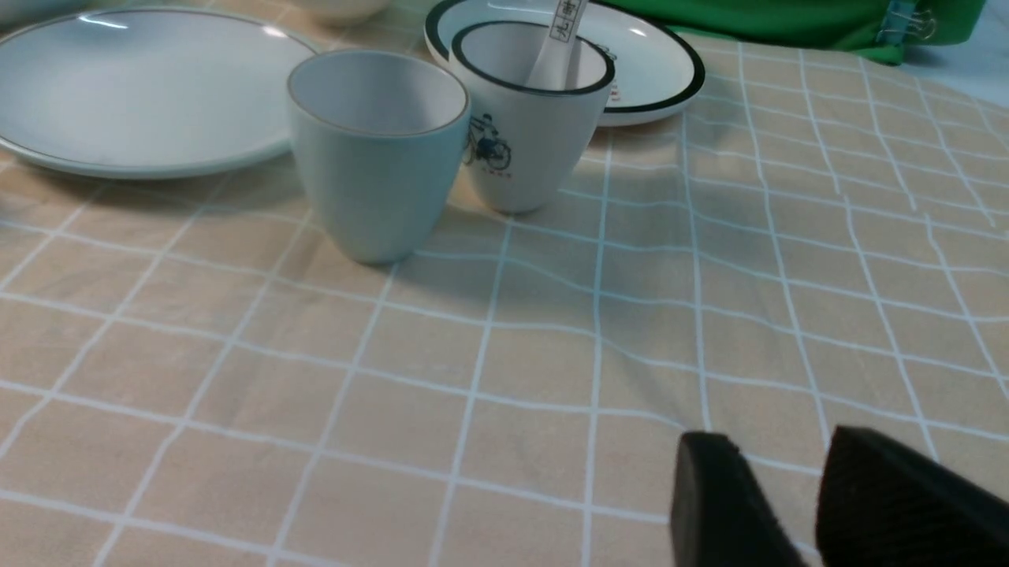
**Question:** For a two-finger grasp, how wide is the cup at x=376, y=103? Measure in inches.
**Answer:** 2.6in

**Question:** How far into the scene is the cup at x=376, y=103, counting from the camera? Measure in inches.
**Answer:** 12.8in

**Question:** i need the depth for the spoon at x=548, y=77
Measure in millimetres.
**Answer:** 365mm

